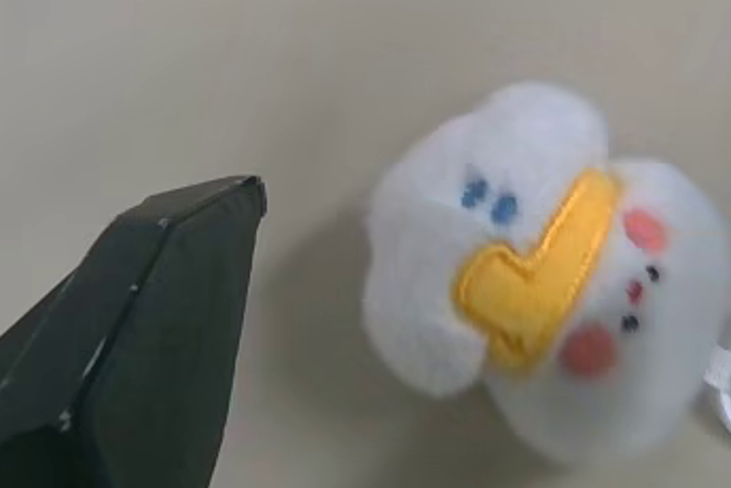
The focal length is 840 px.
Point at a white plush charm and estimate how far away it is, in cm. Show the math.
Pixel: (554, 272)
Opposite edges: (379, 182), (710, 350)
Apparent size = sqrt((710 - 379)^2 + (350 - 182)^2) = 371 px
Real size: about 6.3 cm
Depth = focal length * real size / apparent size = 840 * 6.3 / 371 = 14.3 cm
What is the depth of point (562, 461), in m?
0.15
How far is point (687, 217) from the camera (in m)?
0.15
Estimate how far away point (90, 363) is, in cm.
6.3
